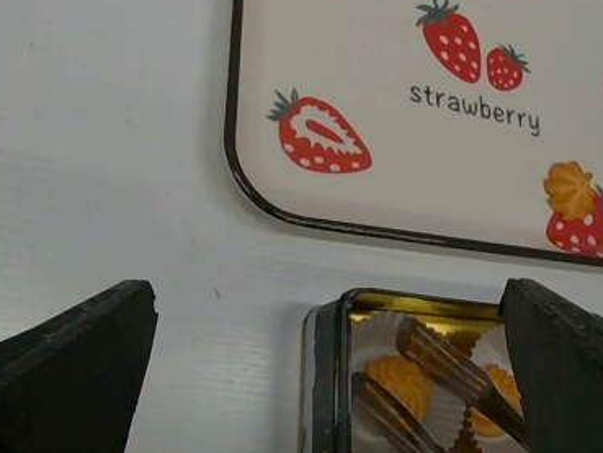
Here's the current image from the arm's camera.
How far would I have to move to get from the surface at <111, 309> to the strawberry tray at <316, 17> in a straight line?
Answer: 12.1 in
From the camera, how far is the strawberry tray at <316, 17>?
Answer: 15.5 in
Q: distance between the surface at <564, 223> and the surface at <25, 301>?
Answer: 13.2 in
